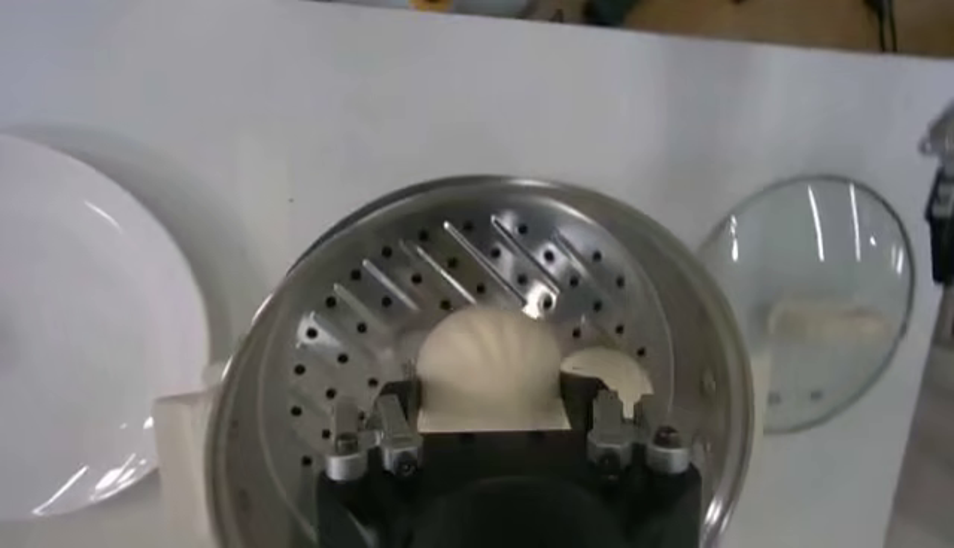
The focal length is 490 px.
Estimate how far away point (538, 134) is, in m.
0.45
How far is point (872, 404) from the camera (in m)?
0.58
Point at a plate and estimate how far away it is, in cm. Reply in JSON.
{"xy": [105, 328], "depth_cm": 41.1}
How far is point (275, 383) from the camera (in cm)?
29.9
